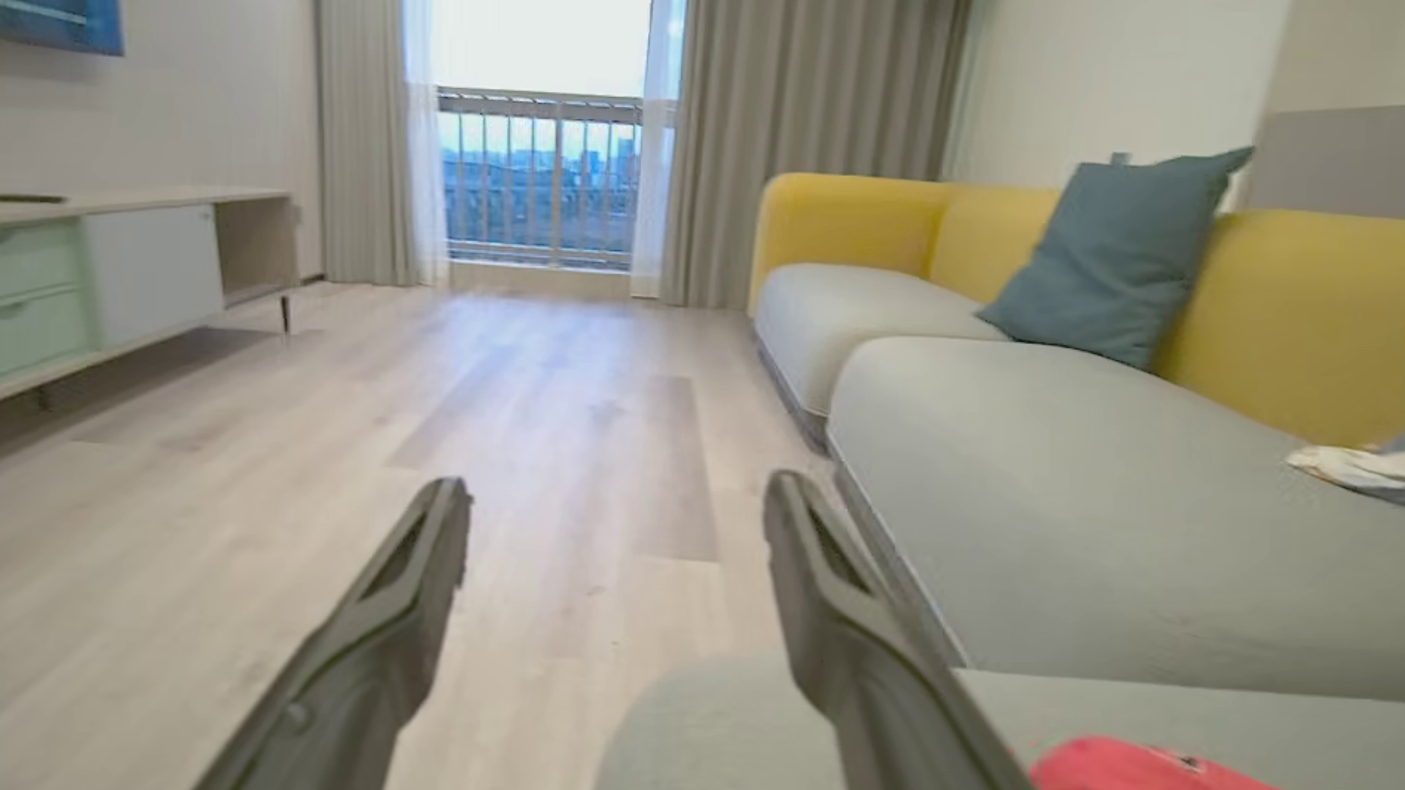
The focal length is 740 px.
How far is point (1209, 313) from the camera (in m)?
1.326
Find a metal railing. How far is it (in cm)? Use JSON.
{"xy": [540, 145], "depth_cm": 389.0}
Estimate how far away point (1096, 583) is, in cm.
68.8
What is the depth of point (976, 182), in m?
3.282
